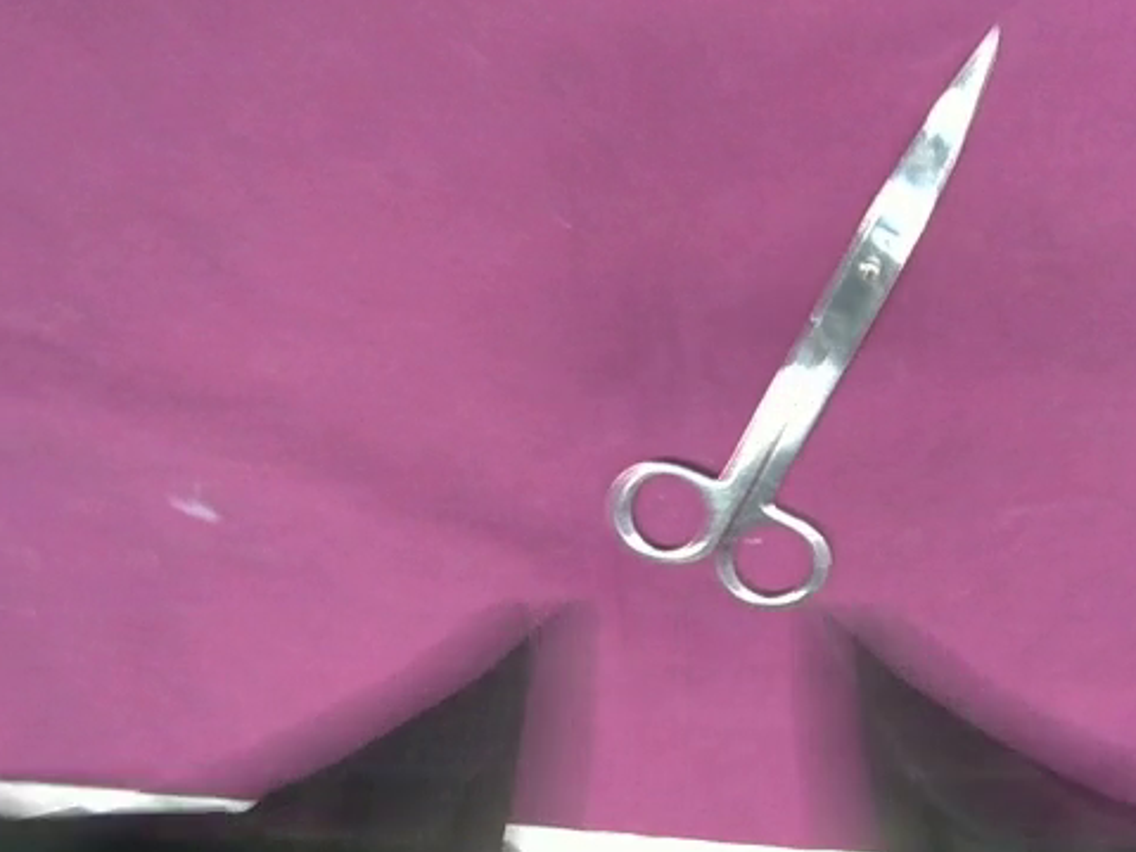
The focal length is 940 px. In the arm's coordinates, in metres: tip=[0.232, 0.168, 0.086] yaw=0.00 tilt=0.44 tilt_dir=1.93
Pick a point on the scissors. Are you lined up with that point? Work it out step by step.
Scissors: pixel (741, 497)
Where the gripper would land: (748, 444)
Offset right in the picture ≈ -0.001 m
Offset up in the picture ≈ -0.014 m
Picture right, in the arm's axes = (cos(yaw), sin(yaw)) = (cos(0.00), sin(0.00)) = (1.000, 0.000)
Picture up, in the arm's axes = (-sin(yaw), cos(yaw)) = (0.000, 1.000)
Move = offset right * picture right + offset up * picture up = -0.001 * (1.000, 0.000) + (-0.014) * (0.000, 1.000) = (-0.001, -0.014) m
New position = tip + move = (0.232, 0.168) + (-0.001, -0.014) = (0.231, 0.154) m
Distance to move = sqrt((-0.001)^2 + (-0.014)^2) = 0.014 m
Lined up (within 0.02 m)? 0.014 < 0.02, so yes
